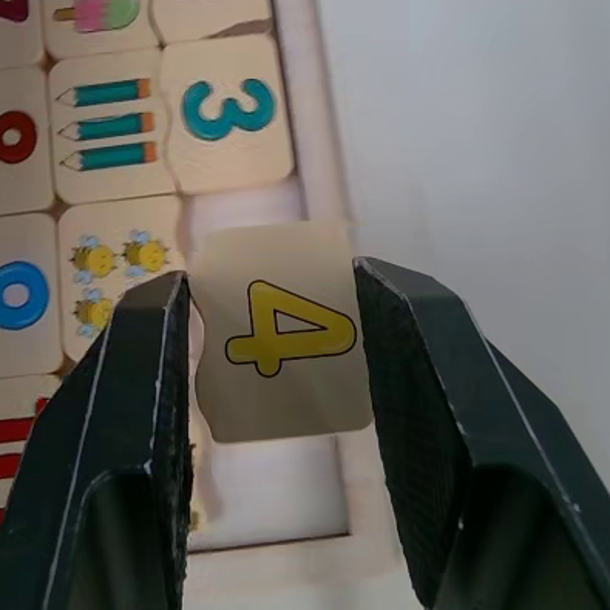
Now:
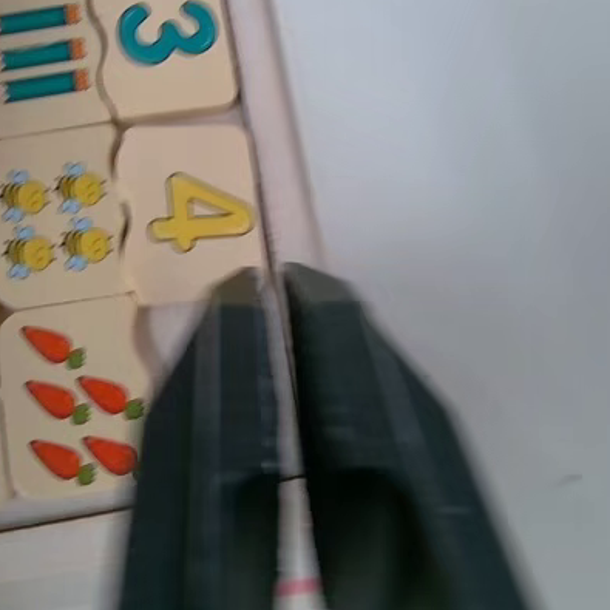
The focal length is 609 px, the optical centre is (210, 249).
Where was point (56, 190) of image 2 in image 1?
[123, 256]
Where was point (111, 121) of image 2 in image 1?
[176, 192]
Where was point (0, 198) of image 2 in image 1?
[72, 261]
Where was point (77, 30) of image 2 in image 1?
[148, 103]
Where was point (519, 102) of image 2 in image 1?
[565, 186]
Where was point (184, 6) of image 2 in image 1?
[244, 85]
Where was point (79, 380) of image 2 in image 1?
hidden
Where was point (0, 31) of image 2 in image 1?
[77, 102]
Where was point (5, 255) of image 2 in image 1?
[75, 314]
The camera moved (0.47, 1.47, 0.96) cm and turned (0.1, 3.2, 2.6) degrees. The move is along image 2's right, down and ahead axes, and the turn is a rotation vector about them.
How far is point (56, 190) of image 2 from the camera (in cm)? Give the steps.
Match in image 1: (123, 256)
Lens distortion: small
Without the rotation = (123, 256) rotated by (-0.1, -3.2, -2.6) degrees = (88, 262)
Shift in y = 262 - 190 = 72 px
Pixels from centre = 262 - 249 = 13 px
Depth = (focal length × move down - pixels from centre × move ahead) / shift = (609 × 1.47 - 13 × 0.96) / 72 = (895.23 - 12.48) / 72 = 882.75 / 72 = 12.3 cm
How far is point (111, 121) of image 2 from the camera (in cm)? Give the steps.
Match in image 1: (176, 192)
Lens distortion: small
Without the rotation = (176, 192) rotated by (-0.1, -3.2, -2.6) degrees = (139, 195)
Shift in y = 195 - 121 = 74 px
Pixels from centre = 195 - 249 = -54 px
Depth = (focal length × move down - pixels from centre × move ahead) / shift = (609 × 1.47 - (-54) × 0.96) / 74 = (895.23 - (-51.84)) / 74 = 947.07 / 74 = 12.8 cm
